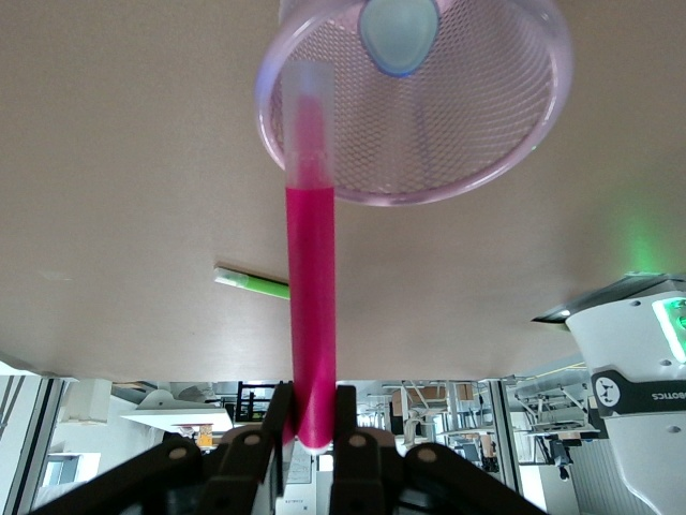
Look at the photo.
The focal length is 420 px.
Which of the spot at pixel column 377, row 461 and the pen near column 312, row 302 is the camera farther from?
pen near column 312, row 302
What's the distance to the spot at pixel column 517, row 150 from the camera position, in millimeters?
132
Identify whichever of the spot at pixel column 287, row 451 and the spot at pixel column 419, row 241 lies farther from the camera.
spot at pixel column 419, row 241
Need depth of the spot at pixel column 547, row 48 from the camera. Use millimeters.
102
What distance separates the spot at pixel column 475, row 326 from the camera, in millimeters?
647
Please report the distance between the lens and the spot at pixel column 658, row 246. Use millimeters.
408
